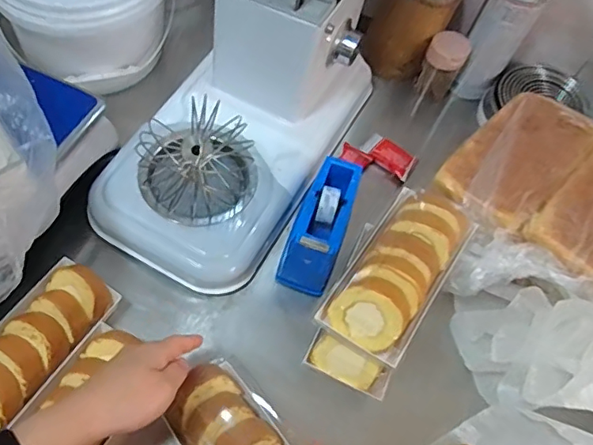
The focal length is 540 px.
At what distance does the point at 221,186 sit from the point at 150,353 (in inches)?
10.32

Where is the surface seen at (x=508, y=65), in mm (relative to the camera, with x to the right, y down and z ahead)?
(270, -204, 807)

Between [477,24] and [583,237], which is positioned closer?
[583,237]

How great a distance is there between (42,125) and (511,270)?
1.604ft

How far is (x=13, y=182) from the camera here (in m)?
0.443

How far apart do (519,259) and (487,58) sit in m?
0.315

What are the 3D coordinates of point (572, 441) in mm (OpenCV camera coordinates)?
(233, 194, 516)

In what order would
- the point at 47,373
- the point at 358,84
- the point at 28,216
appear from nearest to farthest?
the point at 28,216 < the point at 47,373 < the point at 358,84

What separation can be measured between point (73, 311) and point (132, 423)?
0.190m

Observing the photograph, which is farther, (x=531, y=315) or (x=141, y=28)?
(x=141, y=28)

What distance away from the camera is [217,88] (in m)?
0.718

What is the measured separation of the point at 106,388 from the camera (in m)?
0.380

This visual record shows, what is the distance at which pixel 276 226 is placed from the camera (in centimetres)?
63.7

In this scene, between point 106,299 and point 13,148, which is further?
point 106,299

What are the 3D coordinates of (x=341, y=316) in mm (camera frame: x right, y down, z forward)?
(38, 91, 525)

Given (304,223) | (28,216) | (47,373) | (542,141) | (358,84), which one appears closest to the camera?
(28,216)

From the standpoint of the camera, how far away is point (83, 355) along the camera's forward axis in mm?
512

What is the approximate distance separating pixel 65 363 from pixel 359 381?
0.976ft

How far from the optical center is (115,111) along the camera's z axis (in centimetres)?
77.8

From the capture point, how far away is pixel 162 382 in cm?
39.8

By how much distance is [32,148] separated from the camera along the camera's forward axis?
46.2 centimetres

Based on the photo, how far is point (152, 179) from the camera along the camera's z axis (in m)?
0.619

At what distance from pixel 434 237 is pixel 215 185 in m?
0.242
